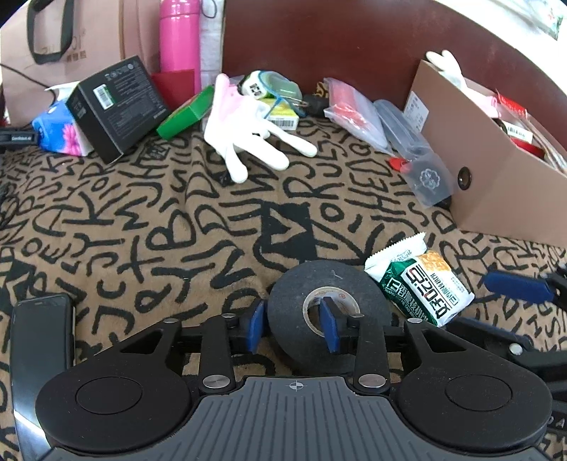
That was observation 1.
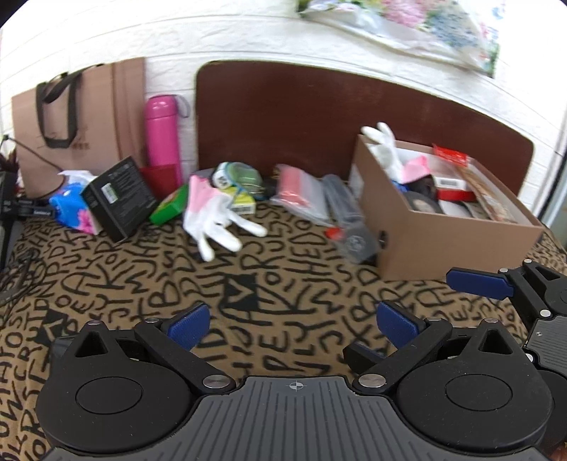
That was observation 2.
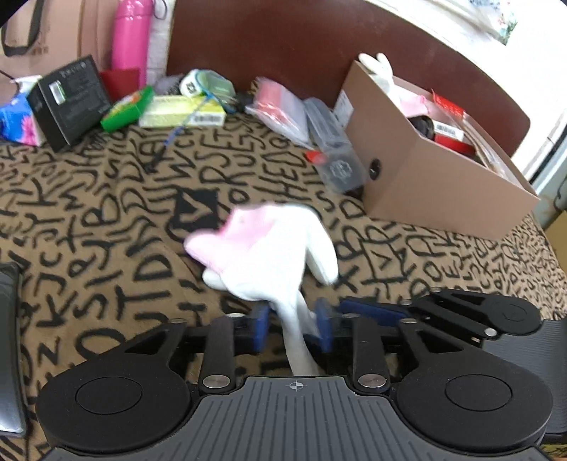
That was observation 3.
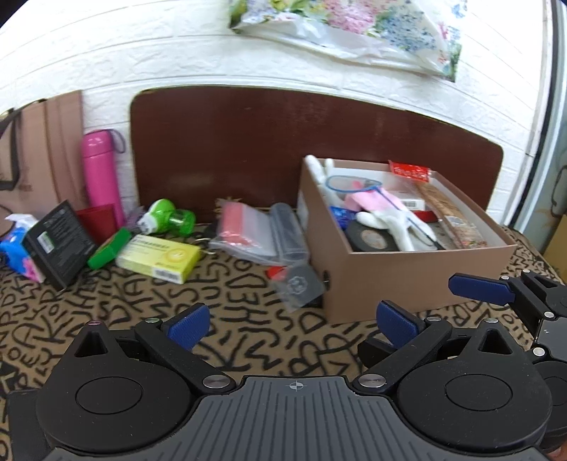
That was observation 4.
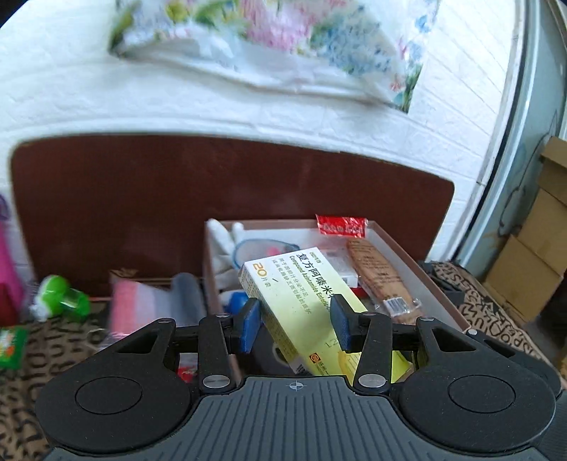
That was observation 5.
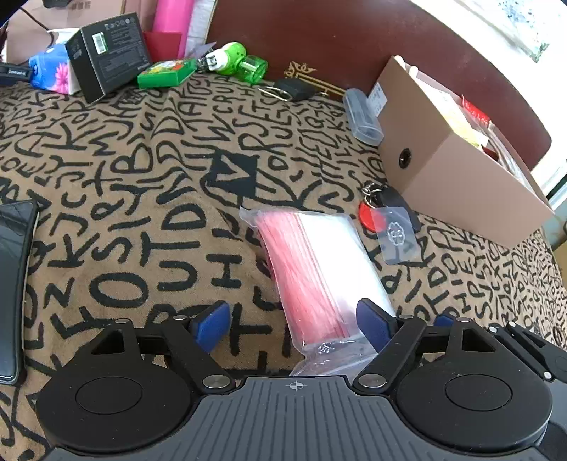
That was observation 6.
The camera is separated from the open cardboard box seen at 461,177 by 25.4 cm.
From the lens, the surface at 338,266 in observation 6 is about 16.7 cm away.
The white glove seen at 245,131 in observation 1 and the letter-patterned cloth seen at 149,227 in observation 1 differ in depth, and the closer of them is the letter-patterned cloth.
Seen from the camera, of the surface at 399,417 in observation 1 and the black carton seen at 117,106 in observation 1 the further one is the black carton seen at 117,106 in observation 1.
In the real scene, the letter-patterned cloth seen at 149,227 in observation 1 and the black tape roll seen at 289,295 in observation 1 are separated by 13.4 cm, point to point.
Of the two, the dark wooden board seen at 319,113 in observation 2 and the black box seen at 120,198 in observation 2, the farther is the dark wooden board.
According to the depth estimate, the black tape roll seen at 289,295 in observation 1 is 14.8 cm from the camera.
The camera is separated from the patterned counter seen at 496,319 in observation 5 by 48.3 cm.
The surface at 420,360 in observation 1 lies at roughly 6.6 cm from the camera.
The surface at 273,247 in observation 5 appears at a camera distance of 39.0 cm.
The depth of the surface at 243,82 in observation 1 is 31.5 cm.
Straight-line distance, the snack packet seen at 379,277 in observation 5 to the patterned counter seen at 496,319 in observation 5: 41.9 cm.
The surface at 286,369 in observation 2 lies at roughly 23.6 cm from the camera.
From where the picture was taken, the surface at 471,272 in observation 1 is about 21.2 cm away.
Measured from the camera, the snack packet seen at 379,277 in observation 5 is 35.1 cm away.
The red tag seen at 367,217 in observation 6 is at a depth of 25.5 cm.
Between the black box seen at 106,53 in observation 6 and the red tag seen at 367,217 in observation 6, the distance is 35.9 cm.
